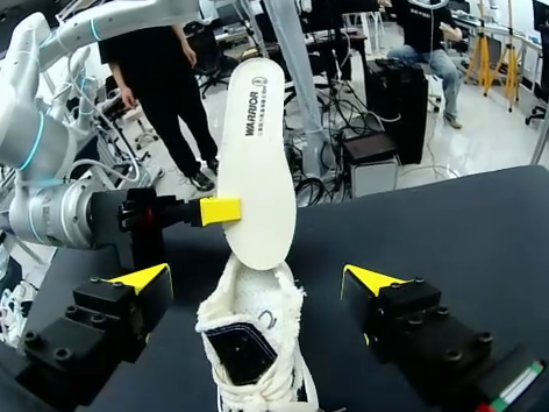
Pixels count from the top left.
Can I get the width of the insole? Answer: about 7.0 centimeters
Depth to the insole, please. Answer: about 24.8 centimeters
